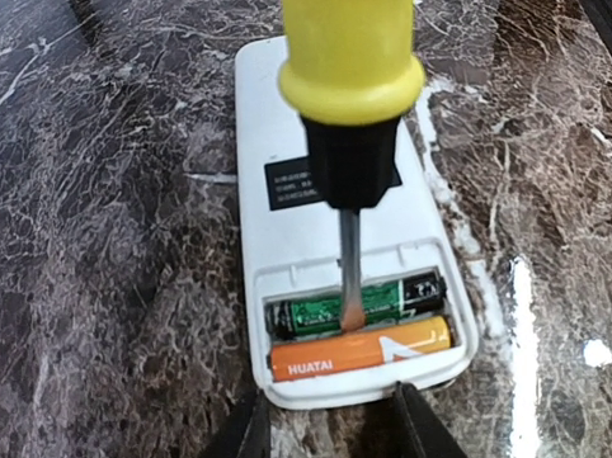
(1) In the picture from the camera on the wrist, what's the up/down difference between the screwdriver at (347, 9) and the gripper's direction line? Use centimetres. Roughly is fine. Don't use digits.
Solution: Nine centimetres up.
